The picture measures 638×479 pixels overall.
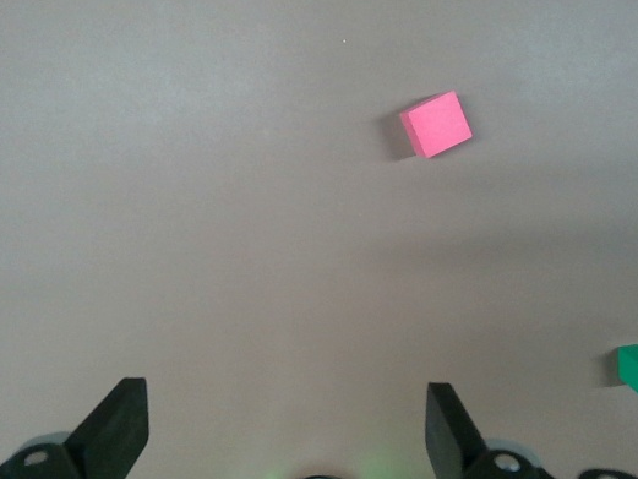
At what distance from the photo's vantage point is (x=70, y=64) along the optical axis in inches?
23.36

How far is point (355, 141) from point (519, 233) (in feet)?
0.840

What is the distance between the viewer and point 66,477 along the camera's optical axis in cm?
9.9

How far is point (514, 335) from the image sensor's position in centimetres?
68.1

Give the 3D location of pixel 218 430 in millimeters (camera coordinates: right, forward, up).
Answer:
(-152, 722, -289)

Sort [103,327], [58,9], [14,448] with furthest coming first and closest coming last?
[14,448]
[103,327]
[58,9]

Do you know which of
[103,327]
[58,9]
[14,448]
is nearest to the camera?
[58,9]

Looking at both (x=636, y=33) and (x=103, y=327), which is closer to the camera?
(x=636, y=33)

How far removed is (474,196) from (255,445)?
19.28 inches

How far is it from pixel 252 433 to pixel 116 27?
1.952ft

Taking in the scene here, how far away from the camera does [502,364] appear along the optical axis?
692 millimetres

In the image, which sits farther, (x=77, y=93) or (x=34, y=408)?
(x=34, y=408)

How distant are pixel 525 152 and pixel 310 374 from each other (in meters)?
0.428

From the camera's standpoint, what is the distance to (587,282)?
0.661 m

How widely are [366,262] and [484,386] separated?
0.260 metres

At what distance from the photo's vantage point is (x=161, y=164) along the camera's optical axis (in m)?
0.624

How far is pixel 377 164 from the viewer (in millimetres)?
622

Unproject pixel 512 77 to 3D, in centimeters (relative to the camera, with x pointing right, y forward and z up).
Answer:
(24.5, 59.4, 20.5)

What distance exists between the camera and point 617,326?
0.676 metres

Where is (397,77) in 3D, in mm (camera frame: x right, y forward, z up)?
(99, 595, 205)

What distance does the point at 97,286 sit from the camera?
0.666 m

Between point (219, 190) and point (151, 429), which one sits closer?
point (219, 190)

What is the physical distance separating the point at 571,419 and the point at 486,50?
54.8cm
